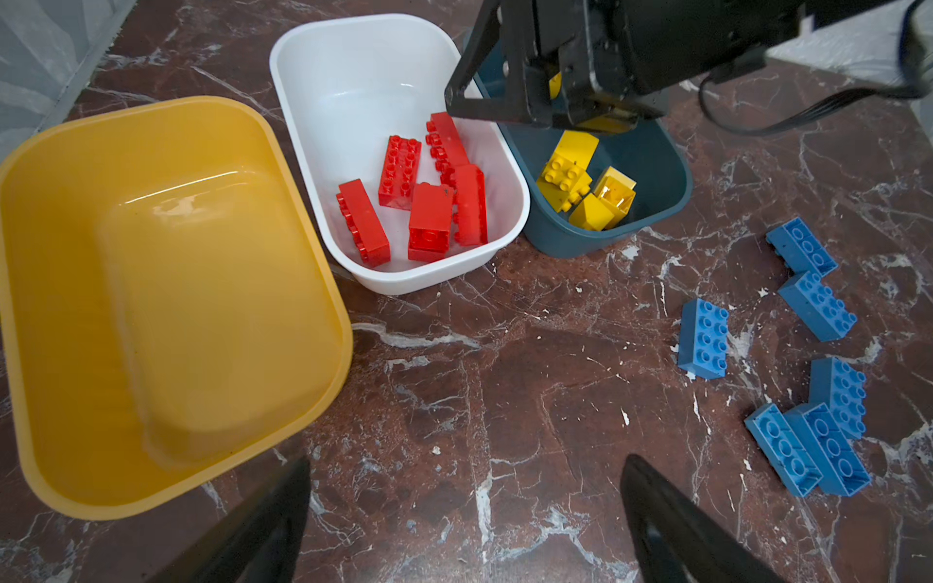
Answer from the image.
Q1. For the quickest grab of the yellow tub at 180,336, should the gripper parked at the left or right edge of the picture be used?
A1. left

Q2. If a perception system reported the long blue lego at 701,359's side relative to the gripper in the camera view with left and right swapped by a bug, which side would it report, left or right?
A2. left

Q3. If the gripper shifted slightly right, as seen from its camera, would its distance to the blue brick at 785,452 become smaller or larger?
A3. smaller

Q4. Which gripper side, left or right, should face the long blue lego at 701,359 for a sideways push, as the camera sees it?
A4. right

